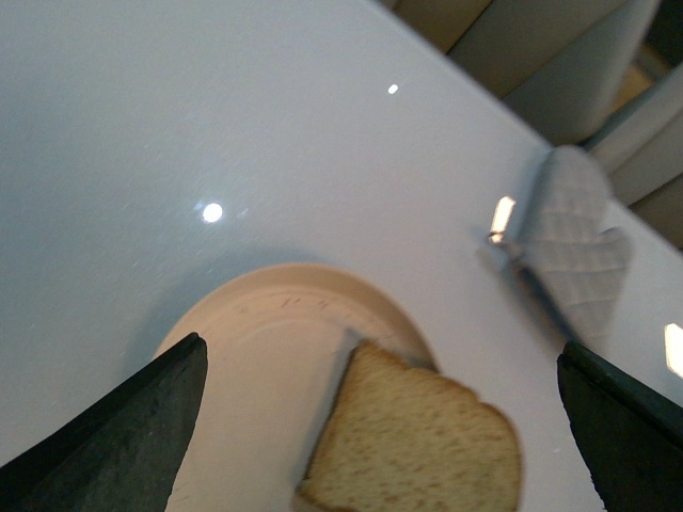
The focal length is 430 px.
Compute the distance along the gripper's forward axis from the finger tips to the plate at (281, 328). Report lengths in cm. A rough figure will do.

It's 16 cm.

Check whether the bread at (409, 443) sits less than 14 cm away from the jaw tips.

No

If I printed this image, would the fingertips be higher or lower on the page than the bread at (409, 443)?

In the image, the fingertips appear higher than the bread at (409, 443).

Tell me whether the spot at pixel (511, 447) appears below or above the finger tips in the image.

In the image, the spot at pixel (511, 447) is below the finger tips.

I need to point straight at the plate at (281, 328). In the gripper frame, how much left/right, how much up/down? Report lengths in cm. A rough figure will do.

Go 5 cm to the left and 13 cm down.

